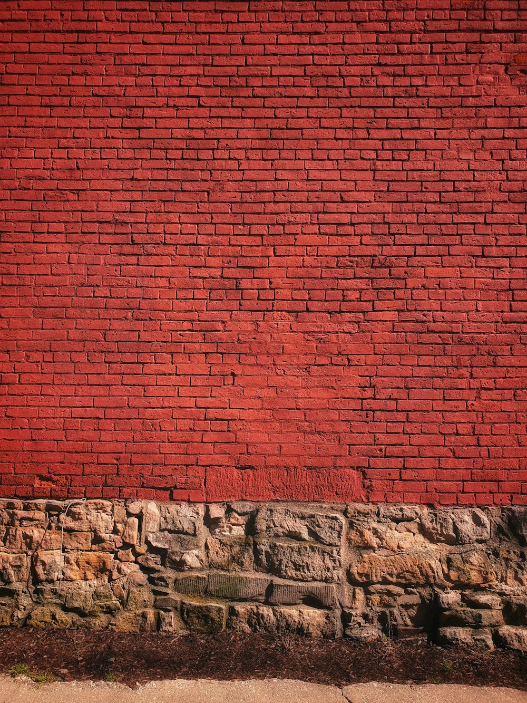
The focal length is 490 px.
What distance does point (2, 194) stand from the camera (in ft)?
12.2

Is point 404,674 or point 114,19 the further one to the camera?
point 114,19

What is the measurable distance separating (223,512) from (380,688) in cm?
145

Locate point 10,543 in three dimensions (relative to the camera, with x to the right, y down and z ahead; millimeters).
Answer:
(-1817, 1383, 3557)

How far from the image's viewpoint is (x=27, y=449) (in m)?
3.60

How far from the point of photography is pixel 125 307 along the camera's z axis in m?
3.64

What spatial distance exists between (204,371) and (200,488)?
841 millimetres

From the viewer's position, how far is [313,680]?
3080 millimetres

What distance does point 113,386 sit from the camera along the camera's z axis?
142 inches

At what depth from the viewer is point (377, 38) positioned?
366 cm

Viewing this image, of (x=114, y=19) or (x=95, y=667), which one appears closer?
(x=95, y=667)

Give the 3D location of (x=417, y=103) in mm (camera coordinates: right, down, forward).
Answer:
(1131, -1828, 3643)

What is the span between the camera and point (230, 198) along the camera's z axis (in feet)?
12.0

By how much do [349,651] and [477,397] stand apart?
1948 millimetres

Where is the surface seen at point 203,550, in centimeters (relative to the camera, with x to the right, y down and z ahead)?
(-42, 141, 351)

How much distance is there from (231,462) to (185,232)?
1.71 metres

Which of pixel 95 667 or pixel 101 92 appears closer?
pixel 95 667

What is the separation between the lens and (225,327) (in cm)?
360

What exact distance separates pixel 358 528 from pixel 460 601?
87 cm

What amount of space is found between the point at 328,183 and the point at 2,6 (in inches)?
111

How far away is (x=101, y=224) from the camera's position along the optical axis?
145 inches
